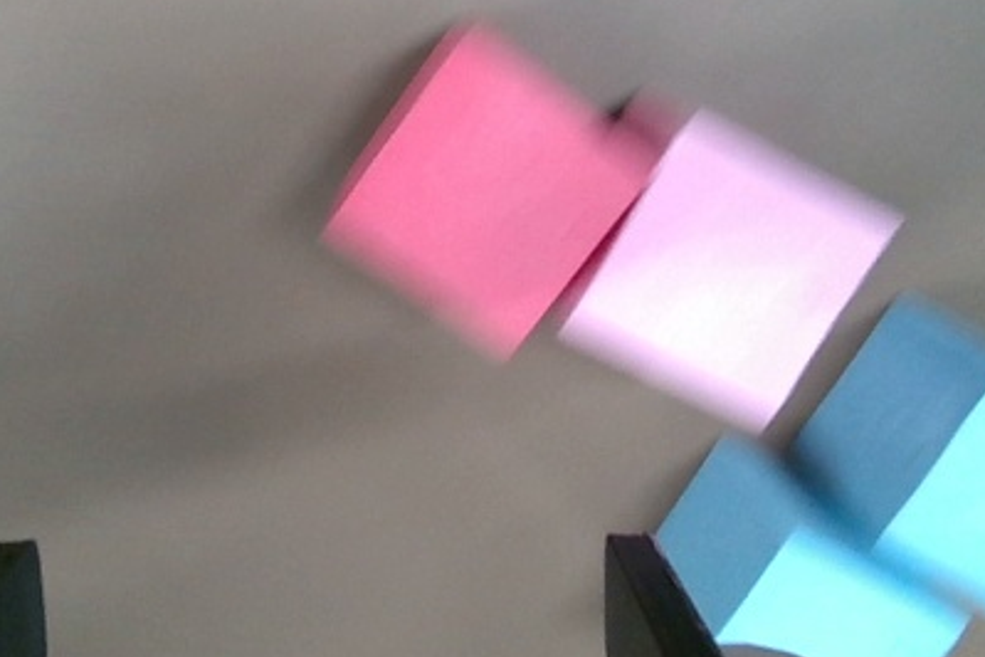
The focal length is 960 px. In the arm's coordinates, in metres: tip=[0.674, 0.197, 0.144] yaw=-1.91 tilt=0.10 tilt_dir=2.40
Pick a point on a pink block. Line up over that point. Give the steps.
Pink block: pixel (741, 253)
Spot straight below the gripper: (368, 296)
Error right in the image ≈ 0.098 m
Error up in the image ≈ 0.028 m
Image right, in the arm's axes = (cos(yaw), sin(yaw)) = (cos(-1.91), sin(-1.91)) = (-0.333, -0.943)
Image up, in the arm's axes = (-sin(yaw), cos(yaw)) = (0.943, -0.333)
Move = error right * image right + error up * image up = 0.098 * (-0.333, -0.943) + 0.028 * (0.943, -0.333) = (-0.006, -0.102) m
Goal = tip + move = (0.674, 0.197) + (-0.006, -0.102) = (0.668, 0.095) m
Distance to move = sqrt((-0.006)^2 + (-0.102)^2) = 0.102 m
Already lined up (within 0.02 m)? 0.102 >= 0.02, so no
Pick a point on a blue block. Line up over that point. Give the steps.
Blue block: pixel (768, 571)
Spot straight below the gripper: (368, 296)
Error right in the image ≈ 0.114 m
Error up in the image ≈ -0.065 m
Image right, in the arm's axes = (cos(yaw), sin(yaw)) = (cos(-1.91), sin(-1.91)) = (-0.333, -0.943)
Image up, in the arm's axes = (-sin(yaw), cos(yaw)) = (0.943, -0.333)
Move = error right * image right + error up * image up = 0.114 * (-0.333, -0.943) + (-0.065) * (0.943, -0.333) = (-0.099, -0.086) m
Goal = tip + move = (0.674, 0.197) + (-0.099, -0.086) = (0.575, 0.111) m
Distance to move = sqrt((-0.099)^2 + (-0.086)^2) = 0.131 m
Already lined up (within 0.02 m)? 0.131 >= 0.02, so no
